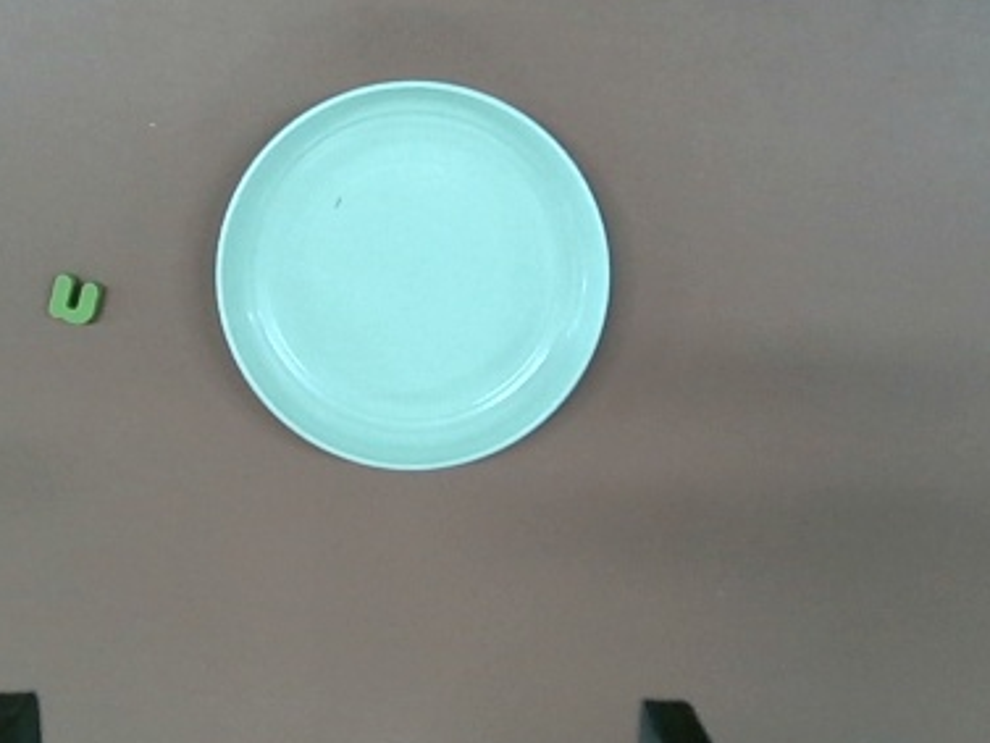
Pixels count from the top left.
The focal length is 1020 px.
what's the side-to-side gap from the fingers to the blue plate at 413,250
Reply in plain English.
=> The side-to-side move that centers the gripper on the blue plate at 413,250 is 0.5 in to the right.
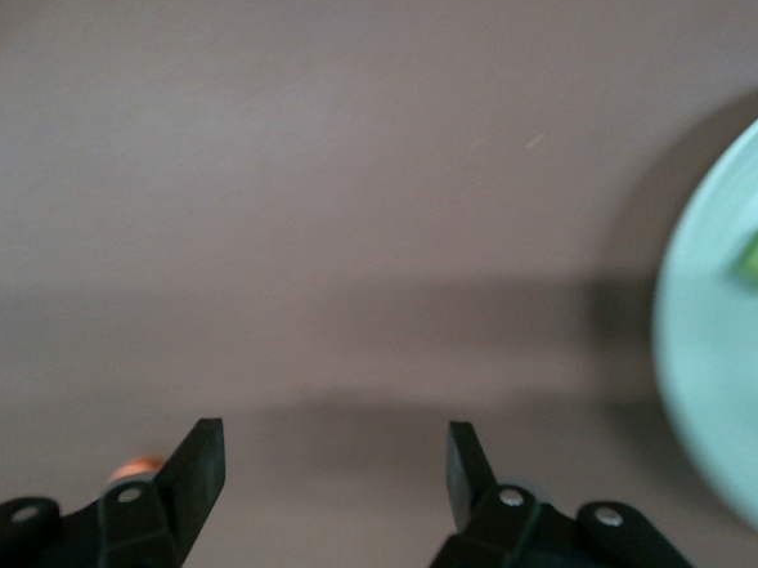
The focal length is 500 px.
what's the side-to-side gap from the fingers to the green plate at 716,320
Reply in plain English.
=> The side-to-side move that centers the gripper on the green plate at 716,320 is 6.0 in to the right.
